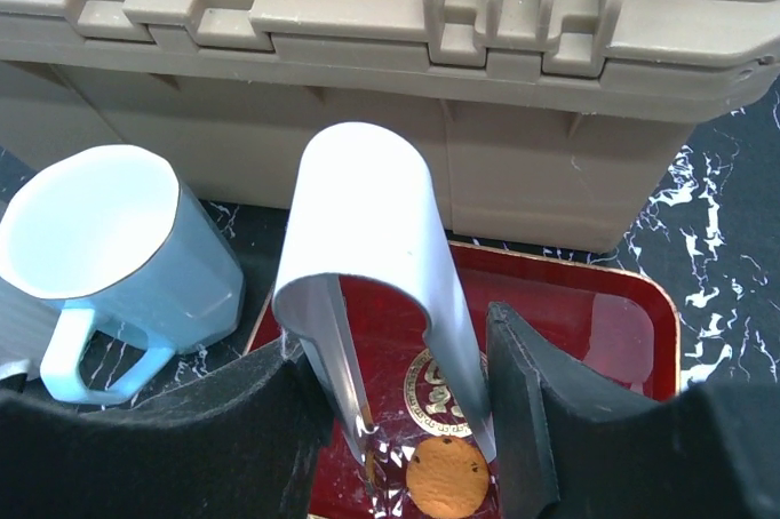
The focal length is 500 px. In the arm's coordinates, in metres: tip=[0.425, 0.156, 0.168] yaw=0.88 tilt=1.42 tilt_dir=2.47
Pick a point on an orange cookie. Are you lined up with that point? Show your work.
Orange cookie: pixel (447, 474)
Where the gripper would land if it went straight down: (414, 312)
Offset right in the image ~ 0.002 m
Offset up in the image ~ -0.027 m
Image right, in the arm's axes = (cos(yaw), sin(yaw)) = (cos(0.88), sin(0.88)) = (0.637, 0.771)
Image up, in the arm's axes = (-sin(yaw), cos(yaw)) = (-0.771, 0.637)
Move = offset right * image right + offset up * image up = 0.002 * (0.637, 0.771) + (-0.027) * (-0.771, 0.637) = (0.022, -0.016) m
New position = tip + move = (0.425, 0.156) + (0.022, -0.016) = (0.447, 0.140) m
Length of the move = sqrt(0.022**2 + (-0.016)**2) = 0.027 m
Lined up (within 0.02 m)? 0.027 >= 0.02, so no
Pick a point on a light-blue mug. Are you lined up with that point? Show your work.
Light-blue mug: pixel (110, 248)
Where the gripper would land if it went straight down: (414, 312)
Offset right in the image ~ -0.138 m
Offset up in the image ~ 0.053 m
Image right, in the arm's axes = (cos(yaw), sin(yaw)) = (cos(0.88), sin(0.88)) = (0.637, 0.771)
Image up, in the arm's axes = (-sin(yaw), cos(yaw)) = (-0.771, 0.637)
Move = offset right * image right + offset up * image up = -0.138 * (0.637, 0.771) + 0.053 * (-0.771, 0.637) = (-0.129, -0.073) m
New position = tip + move = (0.425, 0.156) + (-0.129, -0.073) = (0.296, 0.083) m
Length of the move = sqrt((-0.129)**2 + (-0.073)**2) = 0.148 m
Lined up (within 0.02 m)? 0.148 >= 0.02, so no
